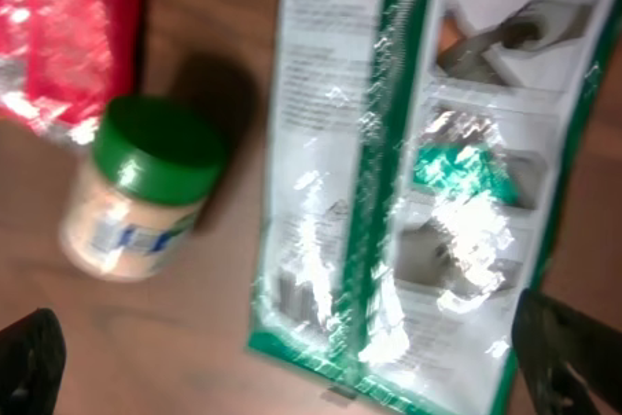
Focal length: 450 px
Suppose the red pouch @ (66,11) moved straight down the image without any sideways drift. Would it end up in the left half of the frame? Return JSON.
=> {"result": "yes"}
Printing this photo line by line beginning at the top, would the red pouch start printing earlier than the jar? Return JSON.
=> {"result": "yes"}
If this photo were printed on thin paper and viewed from the back against a light, which side would the jar be on, right or left? Return JSON.
=> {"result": "right"}
Would cropping away the right half of this picture keep the jar in view? Return JSON.
=> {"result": "yes"}
With 12 o'clock as straight ahead, which is closer to the direction of the red pouch for a viewer at the camera looking where it looks: 9 o'clock or 3 o'clock? Return JSON.
=> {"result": "9 o'clock"}
